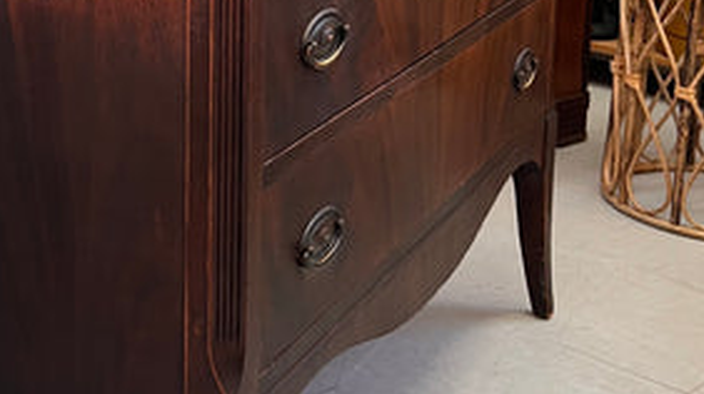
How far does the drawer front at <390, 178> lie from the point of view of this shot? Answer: 5.8 feet
